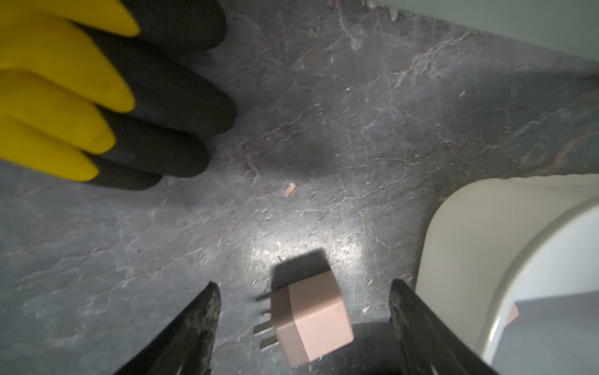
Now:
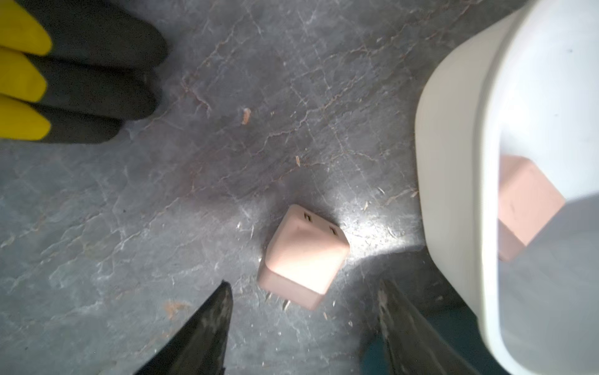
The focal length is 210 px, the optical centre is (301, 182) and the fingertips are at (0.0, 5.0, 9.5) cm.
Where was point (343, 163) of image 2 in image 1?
[361, 245]
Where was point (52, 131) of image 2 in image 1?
[97, 176]
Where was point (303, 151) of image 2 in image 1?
[331, 229]
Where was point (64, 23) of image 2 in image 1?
[153, 92]
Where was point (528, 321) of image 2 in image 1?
out of view
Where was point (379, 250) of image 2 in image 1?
[371, 319]
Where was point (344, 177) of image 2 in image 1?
[359, 256]
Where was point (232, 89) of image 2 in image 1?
[284, 164]
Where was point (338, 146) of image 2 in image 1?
[362, 230]
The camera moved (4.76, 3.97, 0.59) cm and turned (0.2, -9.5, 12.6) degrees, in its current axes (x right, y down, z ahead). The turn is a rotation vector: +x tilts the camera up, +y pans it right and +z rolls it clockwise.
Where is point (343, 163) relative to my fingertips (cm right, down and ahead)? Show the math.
Same point in image 1: (361, 245)
Lens distortion: small
Without the rotation = (361, 245) rotated by (-0.2, 9.5, -12.6) degrees = (414, 231)
Parallax in x = 414 - 343 = 71 px
Pixels from centre = 414 - 301 = 113 px
Depth = (focal length * move right - pixels from centre * move ahead) / parallax = (210 * 4.76 - 113 * 0.59) / 71 = (999.6 - 66.67) / 71 = 932.93 / 71 = 13.1 cm
Right of the camera = (x - centre x) * depth / focal length = (343 - 301) * 13.1 / 210 = 2.6 cm
Down from the camera = (y - centre y) * depth / focal length = (163 - 182) * 13.1 / 210 = -1.2 cm
From the fingertips = (right, down, depth) - fingertips = (2.6, -1.2, 13.1) - (0.0, 5.0, 9.5) = (2.6, -6.2, 3.6) cm
If I closed now, would that point be between the fingertips? no
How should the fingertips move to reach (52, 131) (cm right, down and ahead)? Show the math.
Same point in image 1: (97, 176)
Lens distortion: small
Without the rotation = (97, 176) rotated by (-0.2, 9.5, -12.6) degrees = (159, 213)
Parallax in x = 159 - 52 = 107 px
Pixels from centre = 159 - 301 = -142 px
Depth = (focal length * move right - pixels from centre * move ahead) / parallax = (210 * 4.76 - (-142) * 0.59) / 107 = (999.6 - (-83.78)) / 107 = 1083.38 / 107 = 10.1 cm
Right of the camera ~ -12.0 cm
Down from the camera ~ -2.3 cm
From the fingertips = (right, down, depth) - fingertips = (-12.0, -2.3, 10.1) - (0.0, 5.0, 9.5) = (-12.0, -7.3, 0.6) cm
If I closed now, would that point be between the fingertips? no
